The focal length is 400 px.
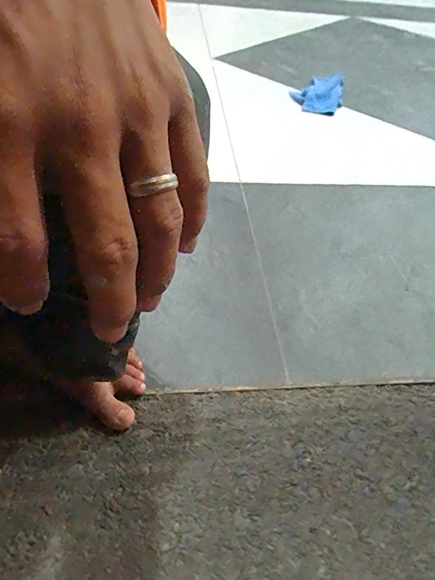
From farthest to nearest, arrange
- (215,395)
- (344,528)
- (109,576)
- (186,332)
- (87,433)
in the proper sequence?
(186,332) → (215,395) → (87,433) → (344,528) → (109,576)

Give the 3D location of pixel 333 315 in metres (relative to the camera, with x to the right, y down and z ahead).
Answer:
(0.185, 0.041, 0.638)

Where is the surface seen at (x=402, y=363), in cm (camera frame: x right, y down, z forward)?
(26.8, 10.7, 58.0)

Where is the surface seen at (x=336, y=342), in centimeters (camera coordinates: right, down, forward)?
(18.1, 7.9, 60.7)

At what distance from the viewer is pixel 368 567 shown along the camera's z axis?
40.0 centimetres

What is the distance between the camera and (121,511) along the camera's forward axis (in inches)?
16.43

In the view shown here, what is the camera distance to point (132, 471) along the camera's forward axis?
44.8 cm

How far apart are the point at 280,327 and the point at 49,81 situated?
543 mm

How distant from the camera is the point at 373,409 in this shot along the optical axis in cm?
52.9

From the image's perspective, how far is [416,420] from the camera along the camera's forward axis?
0.518 meters

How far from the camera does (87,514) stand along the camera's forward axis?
41.3 cm

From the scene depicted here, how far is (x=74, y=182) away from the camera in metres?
0.124

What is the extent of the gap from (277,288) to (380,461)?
0.303 m

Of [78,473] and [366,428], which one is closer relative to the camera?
[78,473]

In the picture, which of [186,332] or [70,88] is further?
[186,332]

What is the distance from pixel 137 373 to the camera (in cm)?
51.9

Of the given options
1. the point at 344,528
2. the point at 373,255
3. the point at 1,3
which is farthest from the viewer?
the point at 373,255

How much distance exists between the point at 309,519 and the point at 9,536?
0.306 metres

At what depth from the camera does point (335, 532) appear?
1.379 feet

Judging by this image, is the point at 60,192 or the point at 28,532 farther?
the point at 28,532

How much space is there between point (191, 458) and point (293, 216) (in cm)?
55.4

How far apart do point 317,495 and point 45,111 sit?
0.462 metres

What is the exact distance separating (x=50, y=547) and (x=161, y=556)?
108mm
